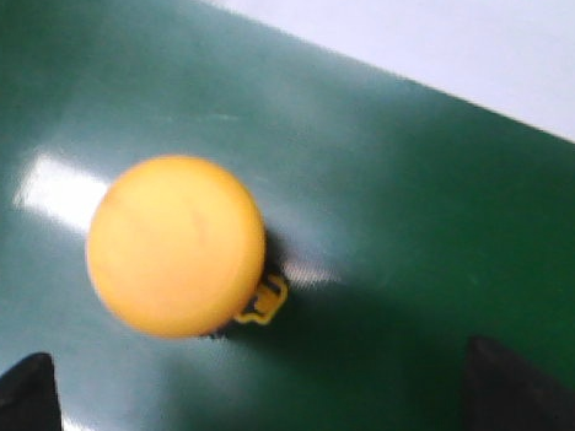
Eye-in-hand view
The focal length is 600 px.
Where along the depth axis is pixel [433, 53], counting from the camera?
Around 281 mm.

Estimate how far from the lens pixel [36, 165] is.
Pixel [36, 165] sits about 205 mm away.

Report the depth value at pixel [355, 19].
It's 284 mm away.

